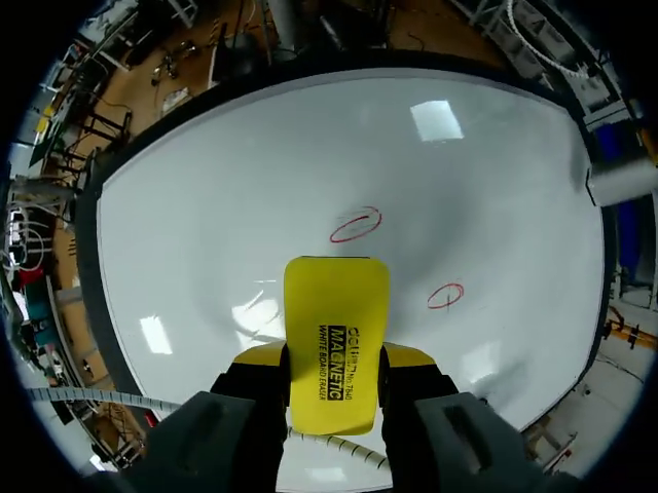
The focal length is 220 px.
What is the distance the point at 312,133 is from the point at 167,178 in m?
0.165

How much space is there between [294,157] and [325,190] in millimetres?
41

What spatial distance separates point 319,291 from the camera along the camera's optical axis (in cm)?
9.2

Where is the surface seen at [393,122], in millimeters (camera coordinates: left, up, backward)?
(-54, 118, -168)

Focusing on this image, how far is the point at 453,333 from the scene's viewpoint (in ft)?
0.570

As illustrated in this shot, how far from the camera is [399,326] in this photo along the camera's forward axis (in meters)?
0.175

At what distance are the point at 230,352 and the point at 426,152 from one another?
264 millimetres

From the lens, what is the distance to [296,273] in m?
0.093

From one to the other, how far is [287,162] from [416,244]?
130mm

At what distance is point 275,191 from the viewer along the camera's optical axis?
173mm

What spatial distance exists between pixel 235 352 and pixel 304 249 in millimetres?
124

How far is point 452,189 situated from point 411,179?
0.135 feet

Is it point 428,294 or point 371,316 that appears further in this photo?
point 428,294

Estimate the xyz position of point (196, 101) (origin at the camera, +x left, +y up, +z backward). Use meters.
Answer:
(0.166, 0.181, -0.174)

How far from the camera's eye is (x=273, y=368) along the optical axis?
0.244ft

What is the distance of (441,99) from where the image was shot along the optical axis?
165 mm

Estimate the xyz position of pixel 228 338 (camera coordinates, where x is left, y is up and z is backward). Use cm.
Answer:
(10.1, -8.3, -17.9)

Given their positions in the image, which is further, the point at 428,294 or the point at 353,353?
the point at 428,294

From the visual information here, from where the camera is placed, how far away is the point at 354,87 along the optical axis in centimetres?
16.8

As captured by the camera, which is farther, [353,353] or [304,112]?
[304,112]

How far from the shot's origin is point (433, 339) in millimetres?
174
